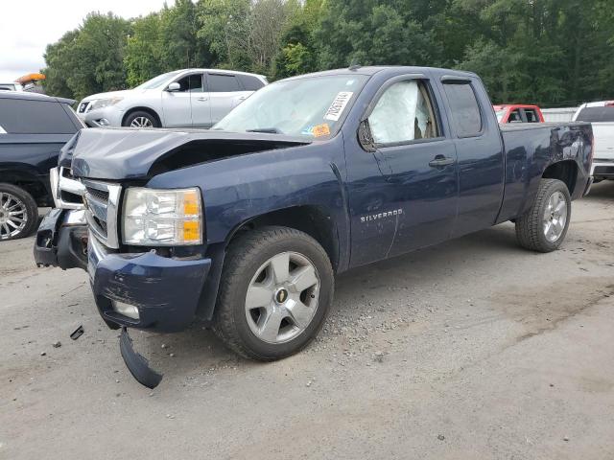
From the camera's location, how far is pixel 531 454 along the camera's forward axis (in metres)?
2.35

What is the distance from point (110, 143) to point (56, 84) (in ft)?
270

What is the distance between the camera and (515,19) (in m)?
28.6

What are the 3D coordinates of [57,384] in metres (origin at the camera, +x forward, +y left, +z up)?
(3.07, 1.49, -0.92)

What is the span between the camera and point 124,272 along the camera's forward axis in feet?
8.82

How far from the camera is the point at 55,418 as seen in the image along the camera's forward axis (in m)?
2.73

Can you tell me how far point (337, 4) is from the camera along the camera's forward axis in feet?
107

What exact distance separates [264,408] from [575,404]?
1648 millimetres

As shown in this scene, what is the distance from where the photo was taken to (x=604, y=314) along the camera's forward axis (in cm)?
390

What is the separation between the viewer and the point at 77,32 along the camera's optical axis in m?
79.2

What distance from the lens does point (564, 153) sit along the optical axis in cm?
549

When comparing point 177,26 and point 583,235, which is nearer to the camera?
point 583,235

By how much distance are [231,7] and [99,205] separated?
41025 millimetres

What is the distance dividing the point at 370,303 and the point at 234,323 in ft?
5.09

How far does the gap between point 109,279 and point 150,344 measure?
37.9 inches

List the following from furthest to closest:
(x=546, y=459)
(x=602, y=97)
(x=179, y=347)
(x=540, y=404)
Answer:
(x=602, y=97)
(x=179, y=347)
(x=540, y=404)
(x=546, y=459)

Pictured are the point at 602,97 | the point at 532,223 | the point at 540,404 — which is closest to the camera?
the point at 540,404

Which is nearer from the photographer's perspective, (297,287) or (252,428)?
(252,428)

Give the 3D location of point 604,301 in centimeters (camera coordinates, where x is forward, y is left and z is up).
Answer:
(417, -241, -58)

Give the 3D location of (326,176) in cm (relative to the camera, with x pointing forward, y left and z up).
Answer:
(328, -12, 34)

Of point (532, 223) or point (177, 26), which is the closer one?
point (532, 223)

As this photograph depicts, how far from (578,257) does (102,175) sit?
15.6ft

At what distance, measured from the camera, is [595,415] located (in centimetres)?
263
